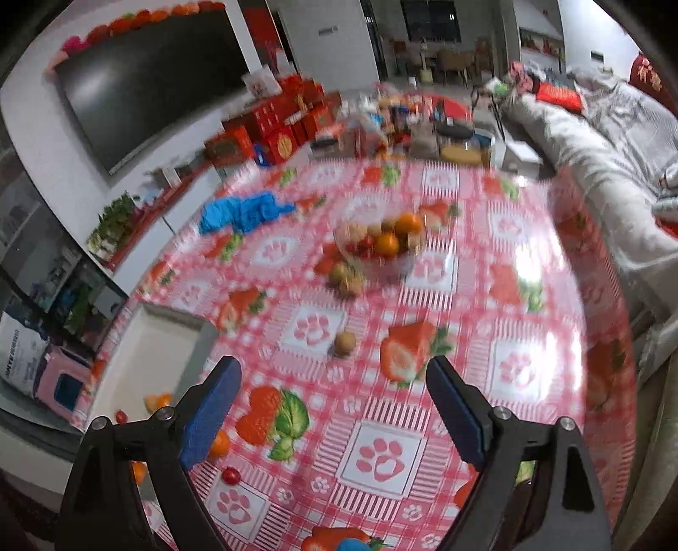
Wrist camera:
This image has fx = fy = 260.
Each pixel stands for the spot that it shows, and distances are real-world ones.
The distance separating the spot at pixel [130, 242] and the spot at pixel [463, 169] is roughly 178.2 cm.
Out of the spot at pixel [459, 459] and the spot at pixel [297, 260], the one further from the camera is the spot at pixel [297, 260].
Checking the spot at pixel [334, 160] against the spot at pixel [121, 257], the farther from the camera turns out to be the spot at pixel [121, 257].
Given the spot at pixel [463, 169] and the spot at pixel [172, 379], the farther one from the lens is the spot at pixel [463, 169].
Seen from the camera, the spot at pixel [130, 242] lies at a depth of 128.9 cm.
